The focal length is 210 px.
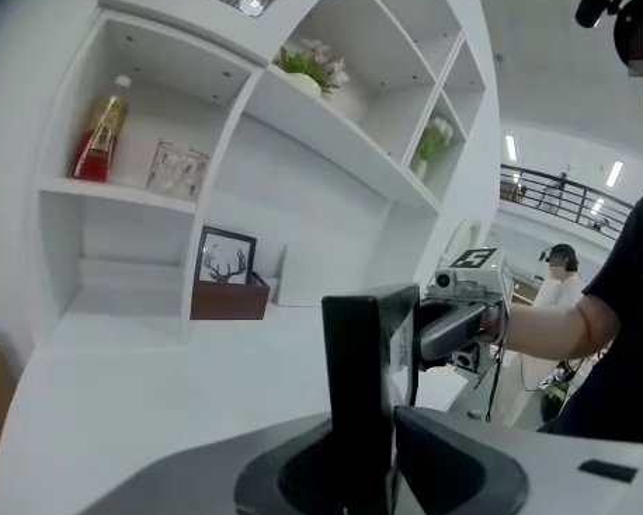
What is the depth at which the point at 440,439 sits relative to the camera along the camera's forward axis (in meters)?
0.050

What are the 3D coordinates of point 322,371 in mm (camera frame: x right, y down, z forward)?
(-6, 243, 419)

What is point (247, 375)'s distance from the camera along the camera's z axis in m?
0.348

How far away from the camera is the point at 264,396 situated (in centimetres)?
30.8

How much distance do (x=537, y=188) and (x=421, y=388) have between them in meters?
4.913

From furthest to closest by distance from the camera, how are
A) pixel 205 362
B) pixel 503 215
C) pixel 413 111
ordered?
pixel 503 215, pixel 413 111, pixel 205 362

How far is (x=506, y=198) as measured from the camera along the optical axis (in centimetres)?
331.6

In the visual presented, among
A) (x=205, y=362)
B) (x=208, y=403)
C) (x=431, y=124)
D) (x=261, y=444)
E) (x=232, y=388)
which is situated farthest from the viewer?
(x=431, y=124)

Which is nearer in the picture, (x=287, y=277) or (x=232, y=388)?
(x=232, y=388)

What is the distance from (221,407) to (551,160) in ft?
18.213

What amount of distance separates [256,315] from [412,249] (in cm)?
61.4

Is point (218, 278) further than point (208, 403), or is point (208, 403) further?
point (218, 278)

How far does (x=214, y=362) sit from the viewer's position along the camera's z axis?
1.164 feet

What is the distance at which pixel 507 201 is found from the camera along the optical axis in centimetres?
319.0

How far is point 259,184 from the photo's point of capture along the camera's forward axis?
2.030 feet

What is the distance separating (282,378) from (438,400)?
379 mm

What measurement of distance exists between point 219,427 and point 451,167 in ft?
3.204

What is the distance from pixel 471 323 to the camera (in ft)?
0.527

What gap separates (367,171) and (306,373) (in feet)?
1.994

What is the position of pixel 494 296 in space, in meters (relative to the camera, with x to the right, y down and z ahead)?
(0.188, 0.037, 0.181)

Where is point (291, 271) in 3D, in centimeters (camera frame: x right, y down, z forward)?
(-10.2, 4.6, 72.8)

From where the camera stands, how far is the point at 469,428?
5.2cm

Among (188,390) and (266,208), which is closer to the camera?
(188,390)
